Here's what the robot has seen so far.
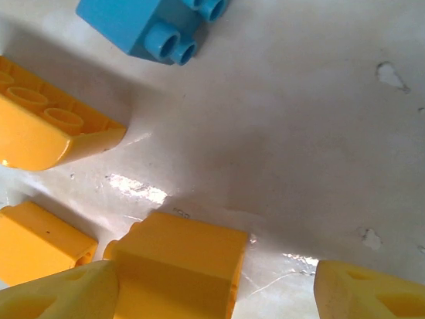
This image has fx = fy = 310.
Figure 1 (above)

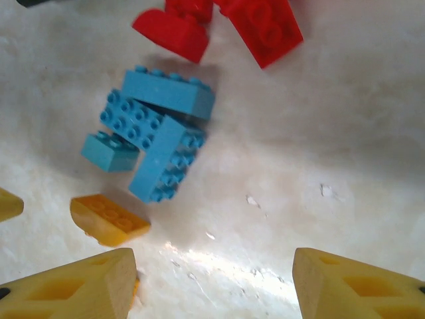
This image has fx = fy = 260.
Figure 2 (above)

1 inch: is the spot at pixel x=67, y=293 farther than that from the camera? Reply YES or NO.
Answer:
YES.
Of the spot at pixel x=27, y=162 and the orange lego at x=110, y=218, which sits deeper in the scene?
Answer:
The spot at pixel x=27, y=162 is deeper.
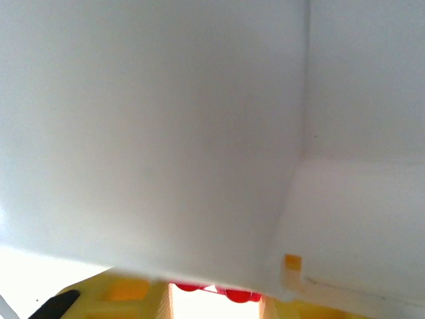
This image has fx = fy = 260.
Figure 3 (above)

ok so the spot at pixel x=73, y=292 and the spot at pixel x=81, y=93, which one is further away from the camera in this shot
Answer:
I think the spot at pixel x=81, y=93.
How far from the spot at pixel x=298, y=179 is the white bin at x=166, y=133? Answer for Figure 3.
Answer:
I get 2.3 inches.
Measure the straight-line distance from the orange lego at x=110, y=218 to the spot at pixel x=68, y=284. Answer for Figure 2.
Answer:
That's roughly 5.8 inches.
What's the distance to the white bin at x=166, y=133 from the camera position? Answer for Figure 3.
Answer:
4.4 inches from the camera.
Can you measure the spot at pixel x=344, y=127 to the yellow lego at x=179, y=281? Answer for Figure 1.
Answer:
Around 2.8 inches.
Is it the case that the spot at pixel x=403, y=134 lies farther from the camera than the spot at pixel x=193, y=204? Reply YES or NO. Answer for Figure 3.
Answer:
NO.
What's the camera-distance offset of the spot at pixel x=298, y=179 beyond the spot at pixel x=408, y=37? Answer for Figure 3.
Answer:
About 1.5 inches further away.
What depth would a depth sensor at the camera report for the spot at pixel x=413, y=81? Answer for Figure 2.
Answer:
Depth: 6.0 inches.
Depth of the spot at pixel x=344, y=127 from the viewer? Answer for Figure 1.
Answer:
About 3.9 inches.
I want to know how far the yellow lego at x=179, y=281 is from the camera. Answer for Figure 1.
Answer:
3.5 inches or so.
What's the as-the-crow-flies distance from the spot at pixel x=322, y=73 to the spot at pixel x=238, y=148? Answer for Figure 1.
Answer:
About 1.5 inches apart.
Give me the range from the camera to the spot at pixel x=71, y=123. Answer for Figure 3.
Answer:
Estimated at 4.7 inches.
